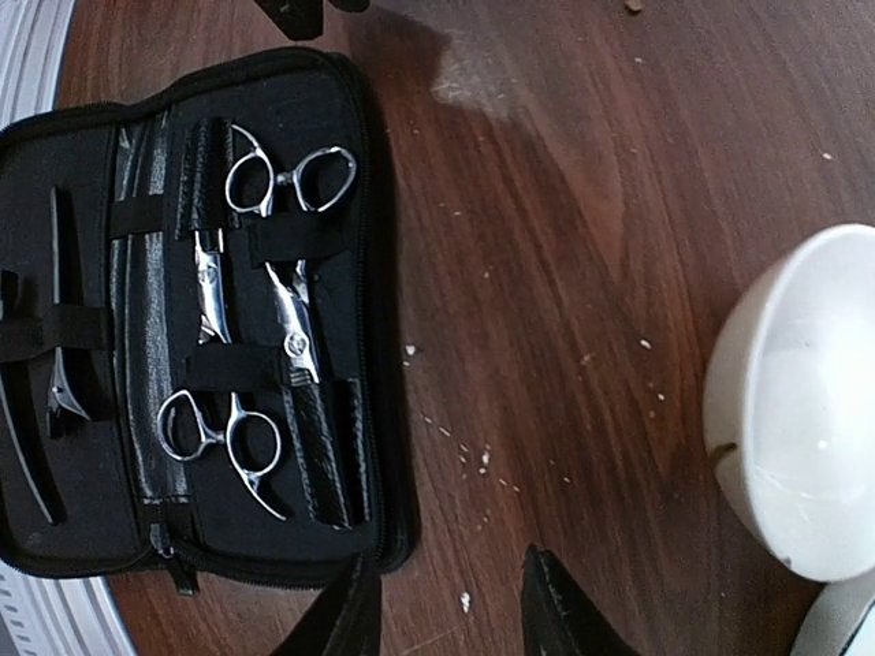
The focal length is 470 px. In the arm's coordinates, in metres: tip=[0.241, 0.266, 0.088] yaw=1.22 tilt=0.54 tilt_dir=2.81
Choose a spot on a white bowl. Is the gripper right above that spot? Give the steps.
White bowl: at (800, 395)
Going straight down, the gripper lands at: (454, 495)
Offset right in the image ~ 0.148 m
Offset up in the image ~ 0.030 m
Image right, in the arm's axes = (cos(yaw), sin(yaw)) = (cos(1.22), sin(1.22)) = (0.344, 0.939)
Image up, in the arm's axes = (-sin(yaw), cos(yaw)) = (-0.939, 0.344)
Move = offset right * image right + offset up * image up = 0.148 * (0.344, 0.939) + 0.030 * (-0.939, 0.344) = (0.023, 0.149) m
Goal = tip + move = (0.241, 0.266) + (0.023, 0.149) = (0.264, 0.415) m
Distance to move = sqrt(0.023**2 + 0.149**2) = 0.151 m
Lined up (within 0.02 m)? 0.151 >= 0.02, so no
